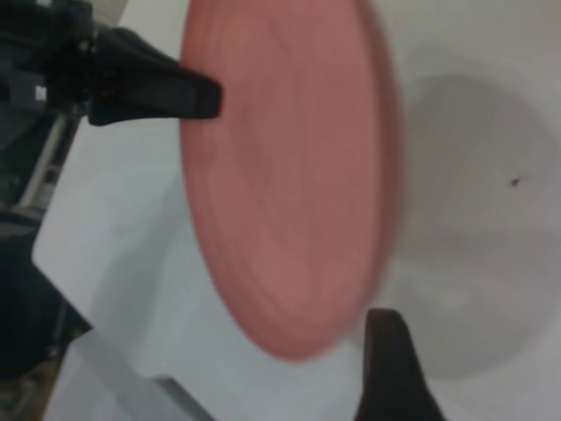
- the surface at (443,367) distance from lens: 12 in.
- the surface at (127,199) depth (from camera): 25 in.
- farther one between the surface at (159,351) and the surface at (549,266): The surface at (159,351).
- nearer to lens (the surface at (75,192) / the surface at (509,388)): The surface at (509,388).
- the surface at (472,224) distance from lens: 12 in.
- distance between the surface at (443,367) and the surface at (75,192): 23 in.
